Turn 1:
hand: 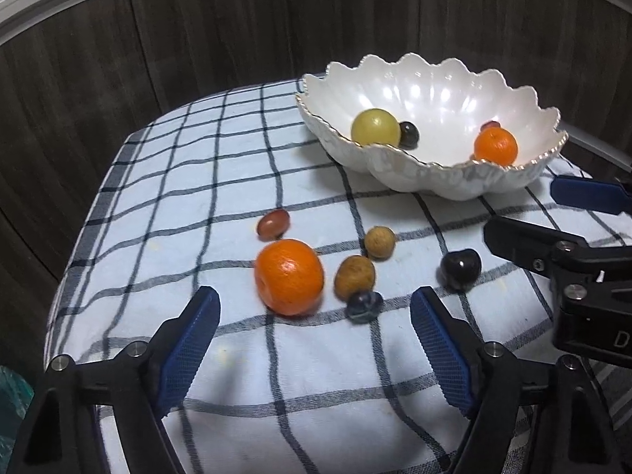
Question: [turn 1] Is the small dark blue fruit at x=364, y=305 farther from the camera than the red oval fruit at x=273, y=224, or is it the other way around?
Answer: the red oval fruit

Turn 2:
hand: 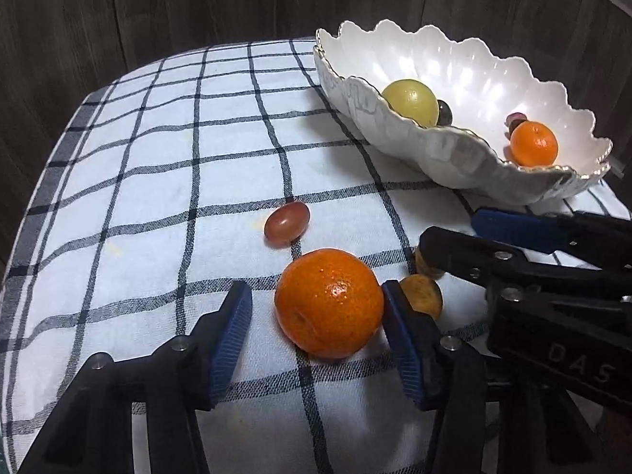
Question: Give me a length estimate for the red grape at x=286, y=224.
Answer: approx. 3.0 cm

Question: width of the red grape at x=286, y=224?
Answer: approx. 1.9 cm

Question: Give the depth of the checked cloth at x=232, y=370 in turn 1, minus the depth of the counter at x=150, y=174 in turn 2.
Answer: -4.0 cm

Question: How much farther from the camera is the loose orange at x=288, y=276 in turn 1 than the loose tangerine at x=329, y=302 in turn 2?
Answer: 5.7 cm

